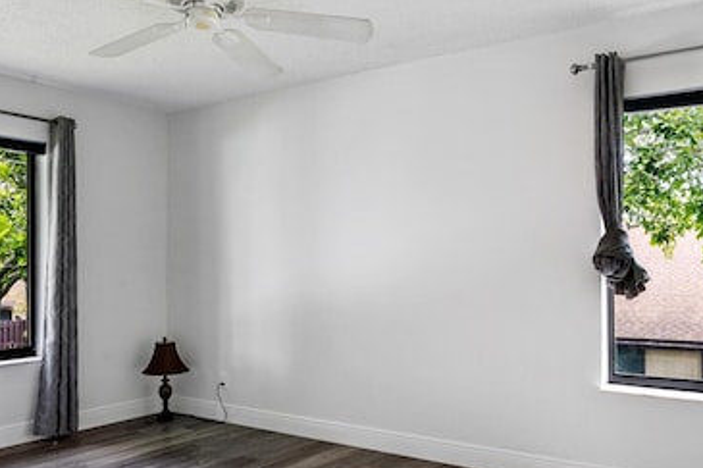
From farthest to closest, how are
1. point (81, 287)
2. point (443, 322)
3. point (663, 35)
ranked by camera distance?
point (81, 287) > point (443, 322) > point (663, 35)

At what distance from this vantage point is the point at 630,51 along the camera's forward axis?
3.51 meters

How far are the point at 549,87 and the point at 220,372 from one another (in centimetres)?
327

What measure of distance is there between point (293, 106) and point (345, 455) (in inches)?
98.4

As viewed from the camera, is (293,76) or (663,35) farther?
(293,76)

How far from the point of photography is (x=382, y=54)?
13.8ft

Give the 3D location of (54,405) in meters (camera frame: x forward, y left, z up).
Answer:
(4.63, 2.08, -1.21)

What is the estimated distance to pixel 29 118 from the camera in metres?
4.81

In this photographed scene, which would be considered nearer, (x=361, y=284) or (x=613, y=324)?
(x=613, y=324)

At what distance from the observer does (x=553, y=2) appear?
3372 millimetres

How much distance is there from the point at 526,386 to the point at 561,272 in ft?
2.25

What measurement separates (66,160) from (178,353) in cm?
174

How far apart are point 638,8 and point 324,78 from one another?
2093mm

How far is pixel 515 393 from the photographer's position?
3734mm

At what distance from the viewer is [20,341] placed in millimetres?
4814

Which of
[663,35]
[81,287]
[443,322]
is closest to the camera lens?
[663,35]

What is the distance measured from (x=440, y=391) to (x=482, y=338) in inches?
18.2

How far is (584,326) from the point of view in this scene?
138 inches

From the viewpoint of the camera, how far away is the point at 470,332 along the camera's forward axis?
3.94m

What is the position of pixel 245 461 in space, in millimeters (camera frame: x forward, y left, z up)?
(4082, 669, -1443)

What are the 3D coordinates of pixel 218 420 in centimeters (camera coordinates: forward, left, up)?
(519, 106, -150)

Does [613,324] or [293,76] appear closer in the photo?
[613,324]

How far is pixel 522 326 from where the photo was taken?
3.73 metres
